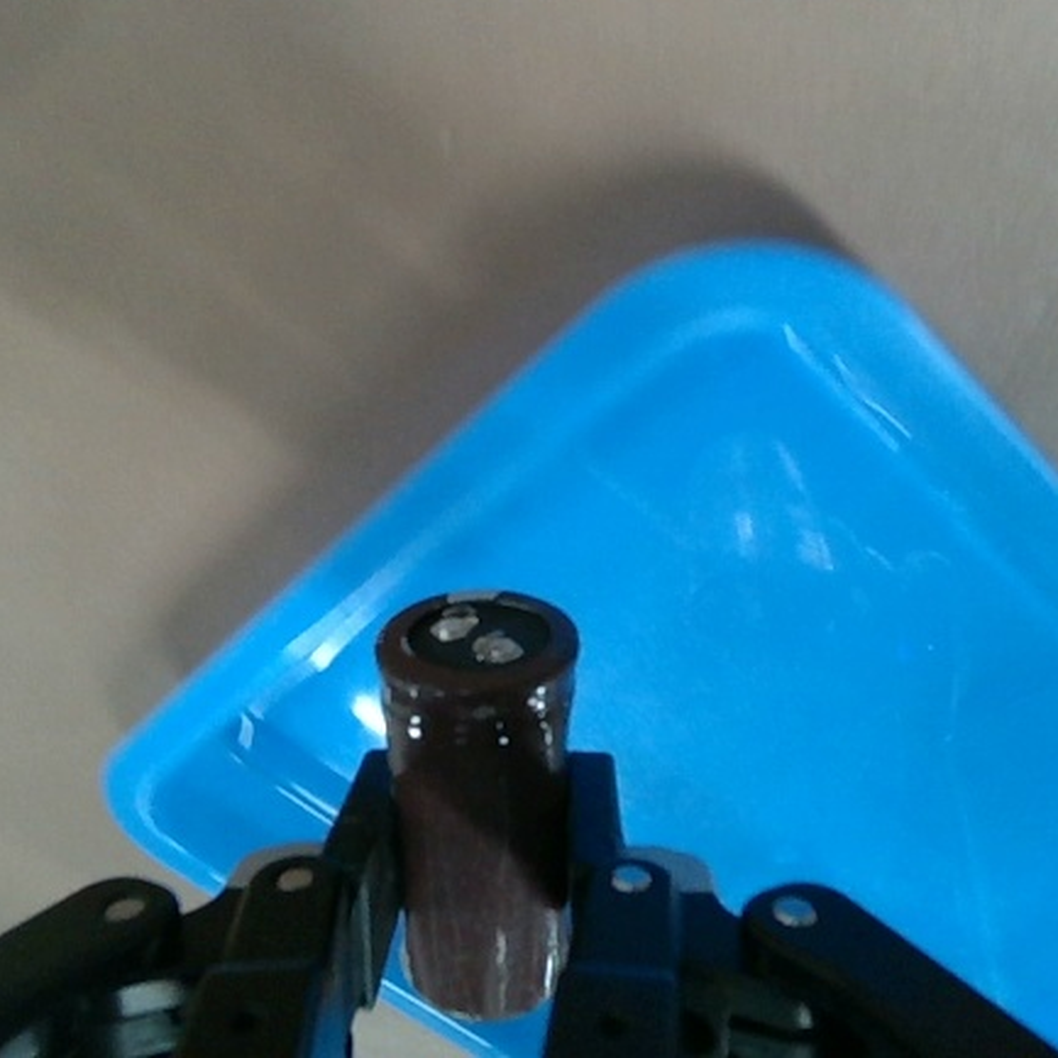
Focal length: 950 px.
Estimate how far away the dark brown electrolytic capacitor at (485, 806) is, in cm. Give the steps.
True size ≈ 2.5 cm
Edges: (394, 806), (570, 806)
Apparent size = 570 - 394 = 176 px
Depth = focal length × true size / apparent size = 950 × 2.5 / 176 = 13.5 cm
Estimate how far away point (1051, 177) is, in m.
0.165
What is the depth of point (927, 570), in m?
0.213
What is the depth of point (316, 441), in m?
0.223
